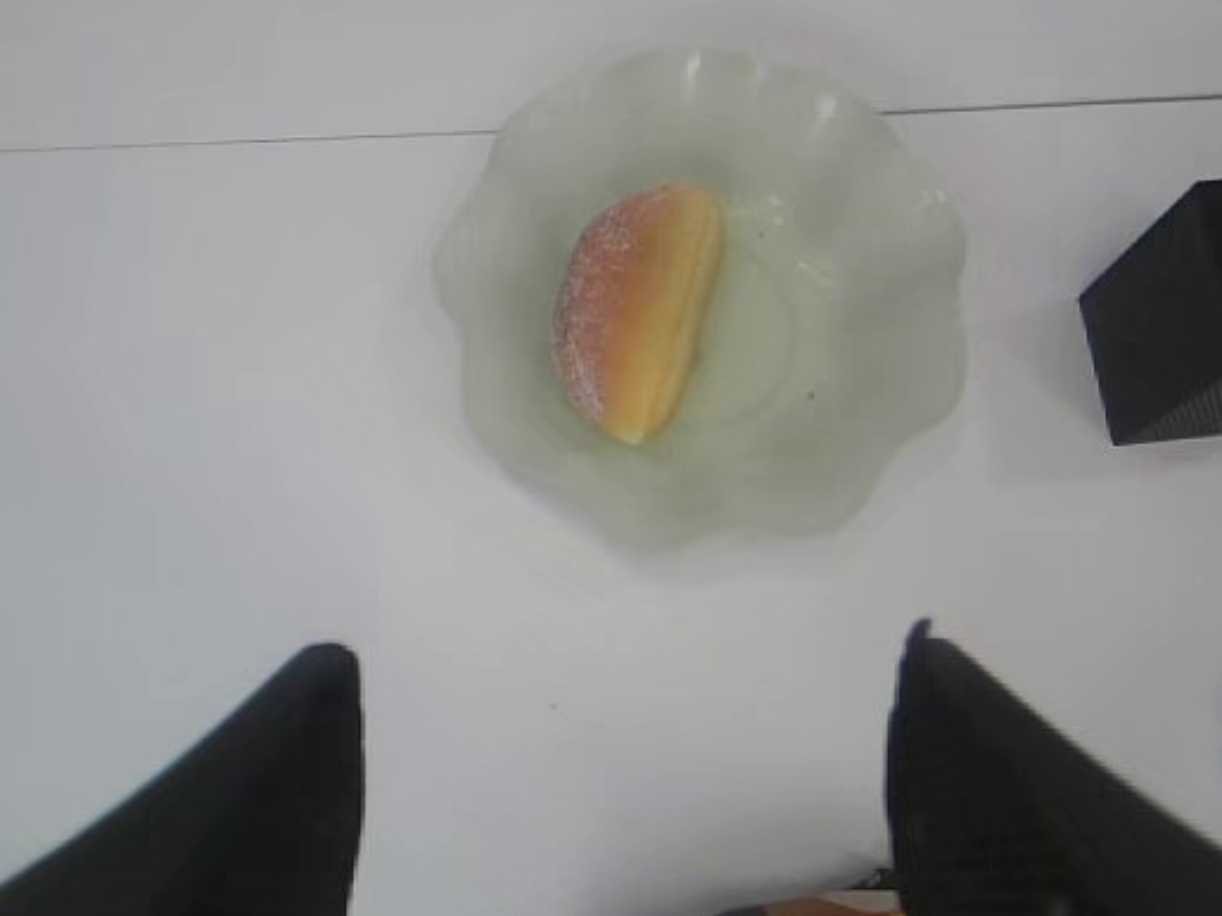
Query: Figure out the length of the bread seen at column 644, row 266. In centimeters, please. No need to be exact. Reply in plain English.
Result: It measures roughly 11 centimetres.
